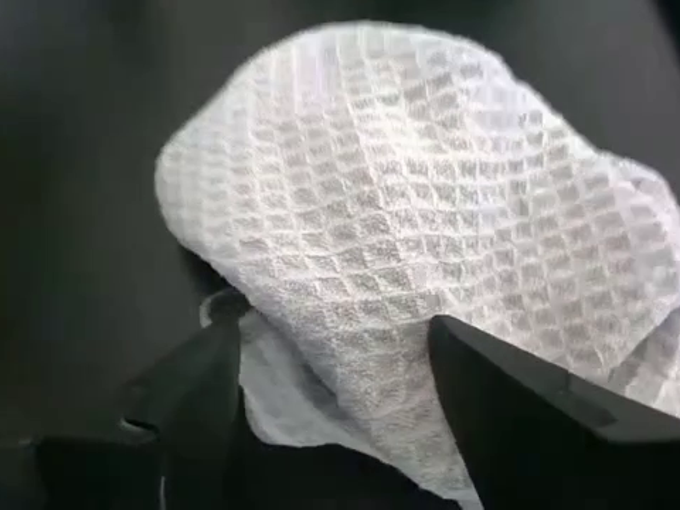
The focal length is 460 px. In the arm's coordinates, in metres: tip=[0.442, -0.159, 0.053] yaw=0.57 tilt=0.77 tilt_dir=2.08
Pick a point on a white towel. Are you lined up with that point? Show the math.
White towel: at (305, 383)
Going straight down, the gripper lands at: (336, 339)
Error right in the picture ≈ -0.005 m
Error up in the picture ≈ -0.006 m
Picture right, in the arm's axes = (cos(yaw), sin(yaw)) = (cos(0.57), sin(0.57)) = (0.842, 0.540)
Picture up, in the arm's axes = (-sin(yaw), cos(yaw)) = (-0.540, 0.842)
Move = error right × picture right + error up × picture up = -0.005 × (0.842, 0.540) + (-0.006) × (-0.540, 0.842) = (-0.001, -0.008) m
New position = tip + move = (0.442, -0.159) + (-0.001, -0.008) = (0.441, -0.167) m
Length of the move = √((-0.001)² + (-0.008)²) = 0.008 m
Lined up (within 0.02 m)? 0.008 < 0.02, so yes
